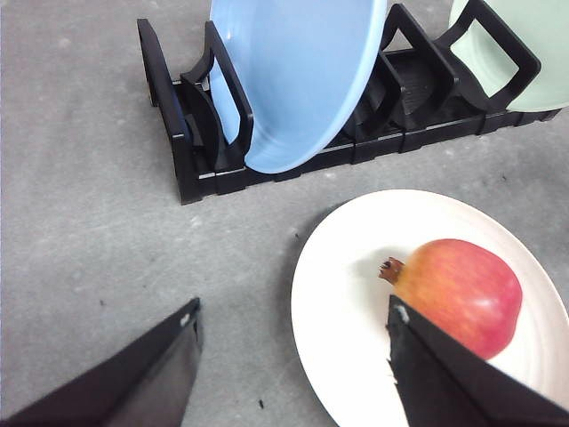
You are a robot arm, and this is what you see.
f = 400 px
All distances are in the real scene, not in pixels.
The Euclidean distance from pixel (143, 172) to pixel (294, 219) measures 13 centimetres.
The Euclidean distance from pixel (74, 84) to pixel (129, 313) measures 22 centimetres.
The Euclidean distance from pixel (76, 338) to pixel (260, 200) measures 16 centimetres.
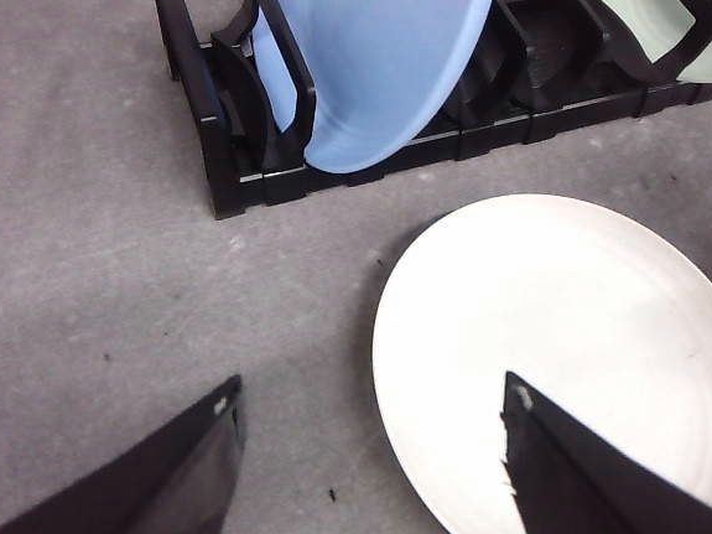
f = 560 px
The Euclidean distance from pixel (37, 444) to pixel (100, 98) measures 20 centimetres.
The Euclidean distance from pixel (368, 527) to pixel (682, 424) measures 17 centimetres.
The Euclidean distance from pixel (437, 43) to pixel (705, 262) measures 23 centimetres.
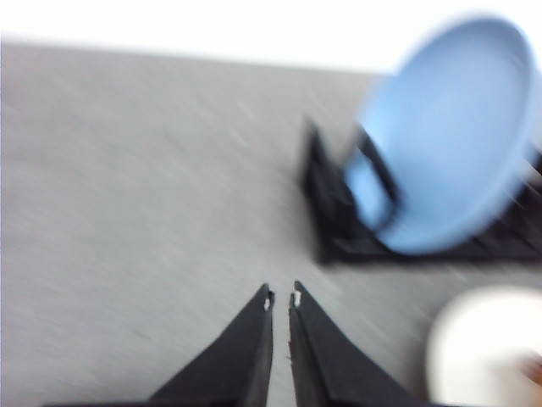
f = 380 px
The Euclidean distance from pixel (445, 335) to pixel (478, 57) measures 23 centimetres.
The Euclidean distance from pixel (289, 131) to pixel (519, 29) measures 30 centimetres.
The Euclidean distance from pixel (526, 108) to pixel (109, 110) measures 47 centimetres.
